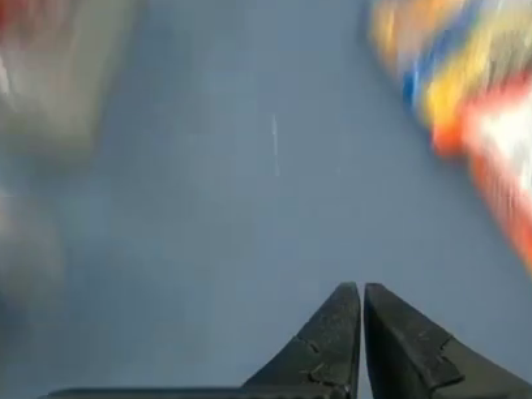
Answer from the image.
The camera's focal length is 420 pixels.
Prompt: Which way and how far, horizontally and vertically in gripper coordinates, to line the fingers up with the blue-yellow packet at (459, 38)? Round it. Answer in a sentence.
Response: The alignment correction needed for the blue-yellow packet at (459, 38) in the tool frame is 8 cm to the right and 8 cm up.

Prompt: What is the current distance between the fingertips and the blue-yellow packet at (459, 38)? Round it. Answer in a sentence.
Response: Measured at the fingertips, my distance to the blue-yellow packet at (459, 38) is 22 cm.

